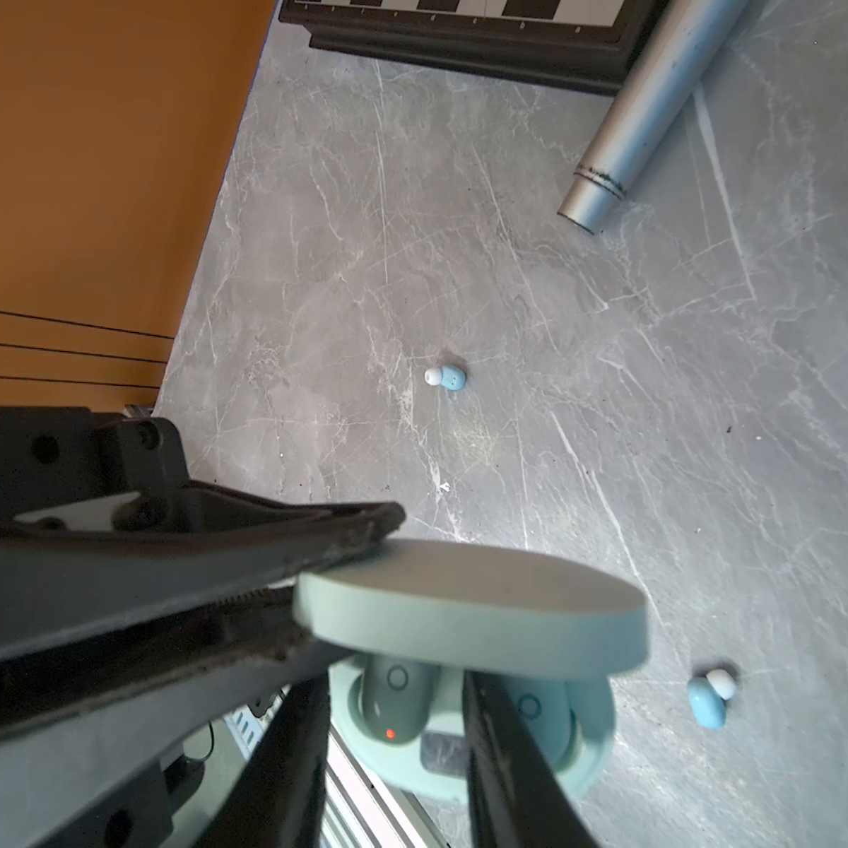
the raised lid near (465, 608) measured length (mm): 52
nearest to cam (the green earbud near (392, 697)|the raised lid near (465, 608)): raised lid
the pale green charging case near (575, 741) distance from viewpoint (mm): 89
